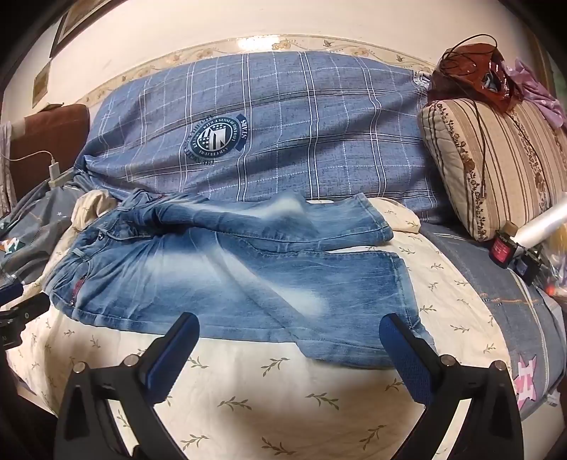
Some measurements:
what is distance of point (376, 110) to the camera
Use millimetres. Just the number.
417
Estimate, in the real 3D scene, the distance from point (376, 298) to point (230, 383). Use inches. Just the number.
6.6
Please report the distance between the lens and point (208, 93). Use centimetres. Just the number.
43.0
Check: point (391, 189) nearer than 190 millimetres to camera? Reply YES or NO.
NO.
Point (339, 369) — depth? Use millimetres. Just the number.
164
